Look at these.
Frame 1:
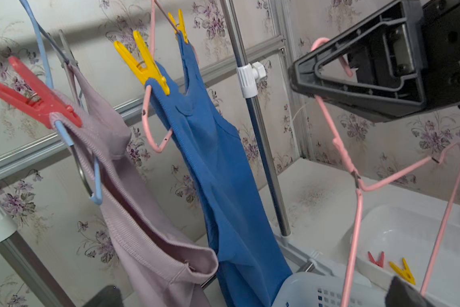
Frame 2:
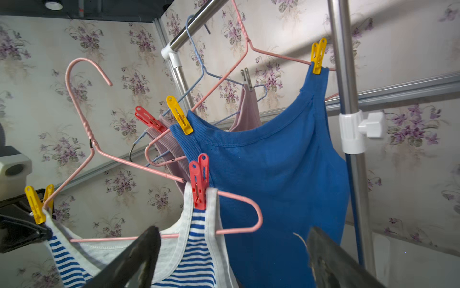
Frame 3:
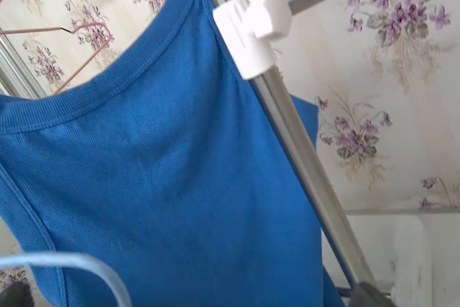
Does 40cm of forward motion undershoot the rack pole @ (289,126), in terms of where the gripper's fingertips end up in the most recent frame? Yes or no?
no
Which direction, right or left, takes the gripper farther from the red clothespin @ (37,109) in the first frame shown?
right
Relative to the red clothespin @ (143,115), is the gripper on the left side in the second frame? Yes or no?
no
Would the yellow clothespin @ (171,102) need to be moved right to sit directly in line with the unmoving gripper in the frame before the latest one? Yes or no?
yes
